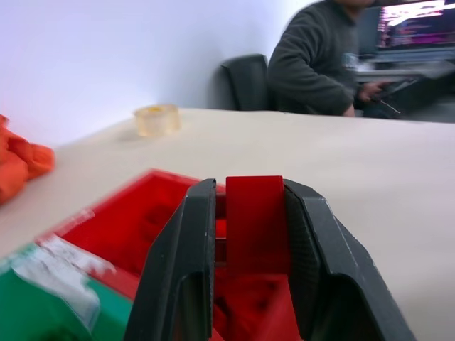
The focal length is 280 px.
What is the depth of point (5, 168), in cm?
40.3
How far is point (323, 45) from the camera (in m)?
0.903
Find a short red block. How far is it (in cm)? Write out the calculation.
Position in the image: (253, 217)
Opposite edges: (258, 175), (258, 273)
Size in the image = 273 − 175 = 98 px
True size ≈ 3.0 cm
Depth = focal length × true size ÷ size in the image = 280 × 3.0 ÷ 98 = 8.6 cm
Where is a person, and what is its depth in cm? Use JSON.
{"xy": [320, 64], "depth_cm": 93.5}
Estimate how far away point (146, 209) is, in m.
0.286
